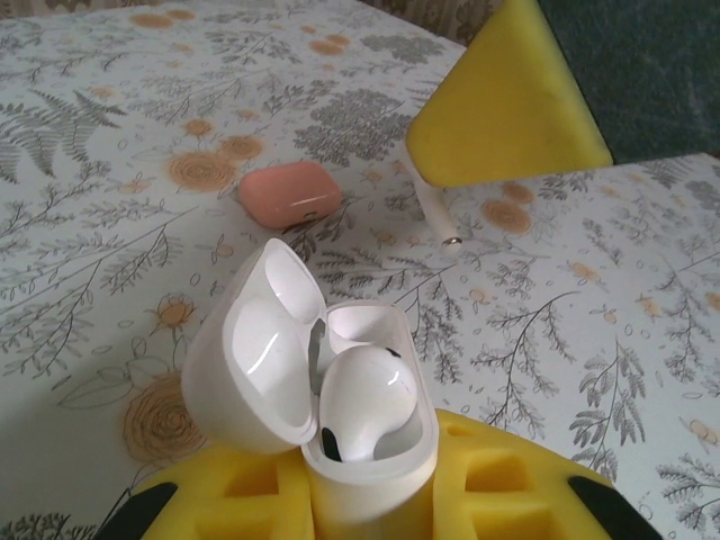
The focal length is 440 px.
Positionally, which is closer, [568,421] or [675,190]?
[568,421]

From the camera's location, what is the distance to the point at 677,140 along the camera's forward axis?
72 mm

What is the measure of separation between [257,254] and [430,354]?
15.0cm

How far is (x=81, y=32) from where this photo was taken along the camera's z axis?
0.395 meters

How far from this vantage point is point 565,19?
2.77 inches

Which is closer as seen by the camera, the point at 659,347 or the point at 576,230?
the point at 659,347

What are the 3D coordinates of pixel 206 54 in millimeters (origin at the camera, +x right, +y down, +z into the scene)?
(-152, -209, 419)

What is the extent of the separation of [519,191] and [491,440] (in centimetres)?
32.3

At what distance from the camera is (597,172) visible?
0.421 metres

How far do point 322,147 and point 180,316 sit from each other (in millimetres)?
187

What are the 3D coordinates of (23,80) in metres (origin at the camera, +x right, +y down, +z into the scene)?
(-0.251, -0.140, 0.320)

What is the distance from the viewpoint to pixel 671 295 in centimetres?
30.6

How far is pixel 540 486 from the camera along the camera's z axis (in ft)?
0.196

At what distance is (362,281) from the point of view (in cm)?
25.1

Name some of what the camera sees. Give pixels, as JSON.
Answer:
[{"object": "charging case", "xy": [321, 381]}]

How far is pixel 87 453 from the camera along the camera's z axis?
159 mm

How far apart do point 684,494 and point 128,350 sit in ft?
0.852

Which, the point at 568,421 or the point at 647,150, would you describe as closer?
the point at 647,150
